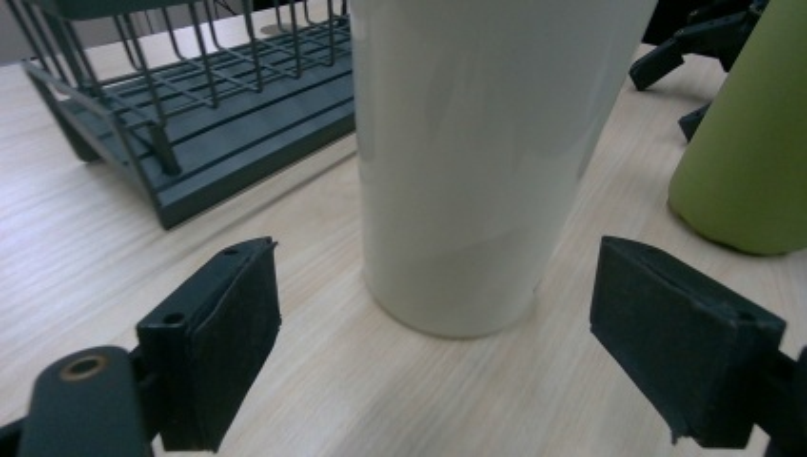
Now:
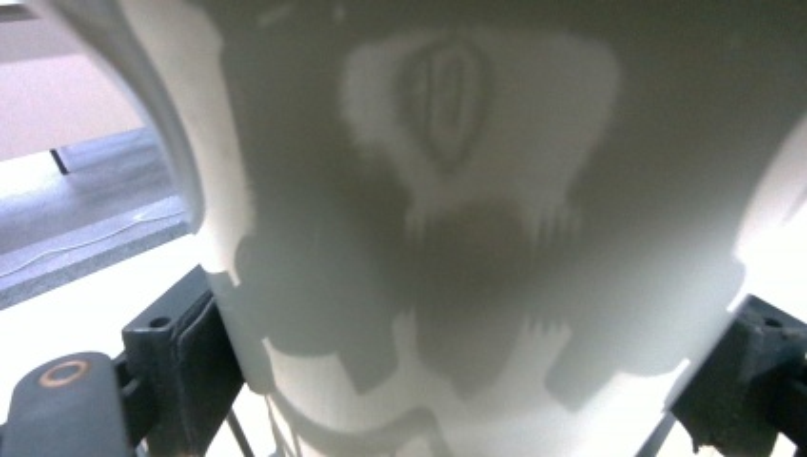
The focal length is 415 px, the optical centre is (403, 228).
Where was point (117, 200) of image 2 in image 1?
out of view
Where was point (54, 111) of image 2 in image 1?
out of view
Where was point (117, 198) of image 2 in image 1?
out of view
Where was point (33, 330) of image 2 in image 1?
out of view
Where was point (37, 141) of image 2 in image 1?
out of view
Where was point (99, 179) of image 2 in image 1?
out of view
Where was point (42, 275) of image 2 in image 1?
out of view
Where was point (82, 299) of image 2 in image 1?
out of view
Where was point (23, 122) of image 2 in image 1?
out of view
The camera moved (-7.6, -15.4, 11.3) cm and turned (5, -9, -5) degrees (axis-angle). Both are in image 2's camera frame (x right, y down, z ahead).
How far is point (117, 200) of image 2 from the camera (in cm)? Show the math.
Match in image 1: out of view, so can't triangulate
Depth by eye ≈ 153.7 cm
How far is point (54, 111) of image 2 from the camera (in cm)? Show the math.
Match in image 1: out of view, so can't triangulate
Depth by eye ≈ 115.7 cm
